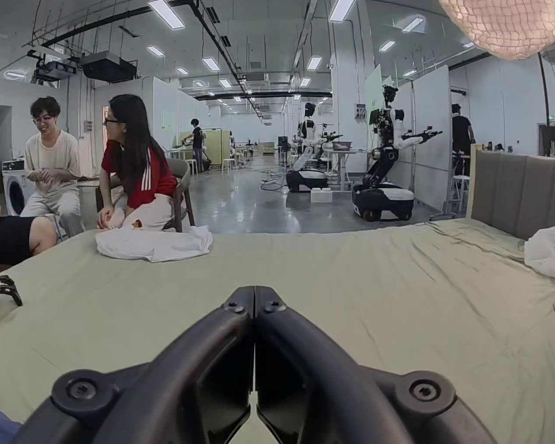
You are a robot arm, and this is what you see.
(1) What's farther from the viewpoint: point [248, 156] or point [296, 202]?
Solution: Probably point [248, 156].
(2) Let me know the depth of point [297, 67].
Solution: It's 6.49 m away.
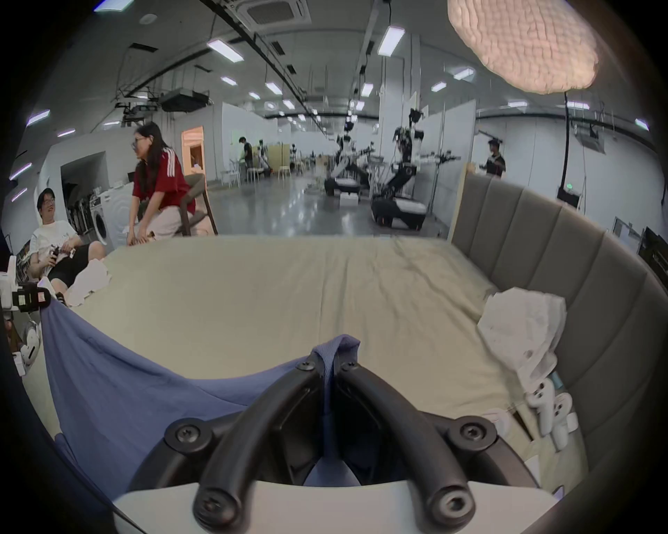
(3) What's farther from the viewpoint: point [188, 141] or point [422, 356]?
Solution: Probably point [188, 141].
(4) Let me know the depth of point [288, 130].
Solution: It's 5.71 m away.
